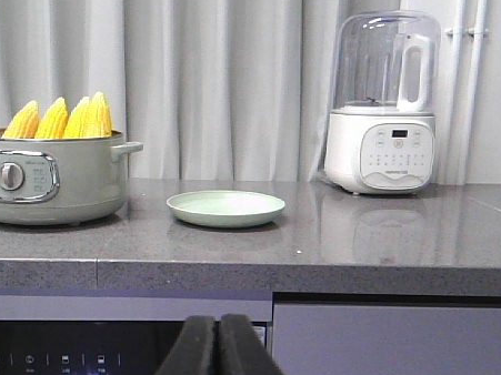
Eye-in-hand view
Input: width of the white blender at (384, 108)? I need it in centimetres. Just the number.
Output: 22.8
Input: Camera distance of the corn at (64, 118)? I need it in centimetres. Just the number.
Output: 97.0
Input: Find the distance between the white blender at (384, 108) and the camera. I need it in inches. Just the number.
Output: 44.4
